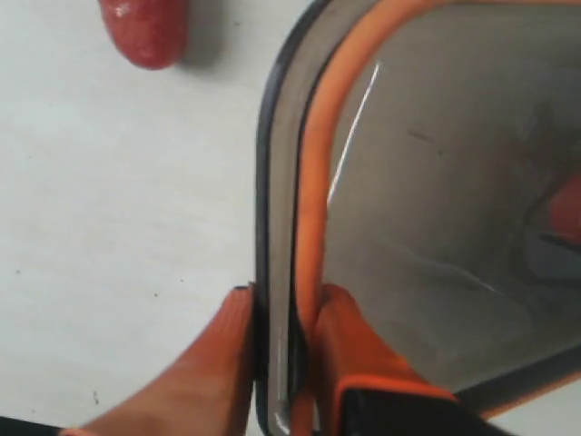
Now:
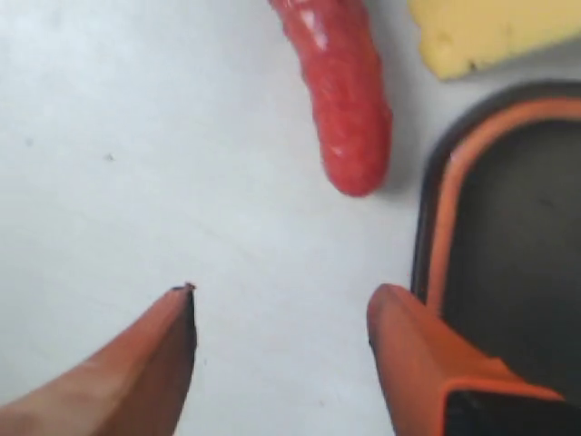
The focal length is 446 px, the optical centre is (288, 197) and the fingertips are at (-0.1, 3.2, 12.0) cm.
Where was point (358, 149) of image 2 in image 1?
[140, 8]
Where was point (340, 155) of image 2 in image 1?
[121, 17]
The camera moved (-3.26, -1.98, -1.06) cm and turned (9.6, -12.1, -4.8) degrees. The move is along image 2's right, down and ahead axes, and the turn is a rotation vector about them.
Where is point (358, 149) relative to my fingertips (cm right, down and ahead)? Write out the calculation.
Same point in image 1: (140, 8)
Lens distortion: small
Without the rotation = (140, 8) rotated by (-9.6, 12.1, 4.8) degrees = (256, 90)
Shift in x = 256 − 358 = -102 px
Pixels from centre = 256 − 288 = -32 px
Depth = (focal length × move right − pixels from centre × move ahead) / shift = (446 × (-3.26) − (-32) × (-1.06)) / (-102) = (-1453.96 − 33.92) / (-102) = -1487.88 / (-102) = 14.6 cm
Right of the camera = (x − centre x) × depth / focal length = (358 − 288) × 14.6 / 446 = 2.3 cm
Down from the camera = (y − centre y) × depth / focal length = (149 − 197) × 14.6 / 446 = -1.6 cm
Offset = (right, down, depth) − fingertips = (2.3, -1.6, 14.6) − (-0.1, 3.2, 12.0) = (2.4, -4.8, 2.6) cm
If I closed now, would that point be between the fingertips? no
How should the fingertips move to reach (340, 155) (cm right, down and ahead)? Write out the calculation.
Same point in image 1: (121, 17)
Lens distortion: small
Without the rotation = (121, 17) rotated by (-9.6, 12.1, 4.8) degrees = (238, 98)
Shift in x = 238 − 340 = -102 px
Pixels from centre = 238 − 288 = -50 px
Depth = (focal length × move right − pixels from centre × move ahead) / shift = (446 × (-3.26) − (-50) × (-1.06)) / (-102) = (-1453.96 − 53) / (-102) = -1506.96 / (-102) = 14.8 cm
Right of the camera = (x − centre x) × depth / focal length = (340 − 288) × 14.8 / 446 = 1.7 cm
Down from the camera = (y − centre y) × depth / focal length = (155 − 197) × 14.8 / 446 = -1.4 cm
Offset = (right, down, depth) − fingertips = (1.7, -1.4, 14.8) − (-0.1, 3.2, 12.0) = (1.8, -4.6, 2.8) cm
If I closed now, would that point be between the fingertips? no
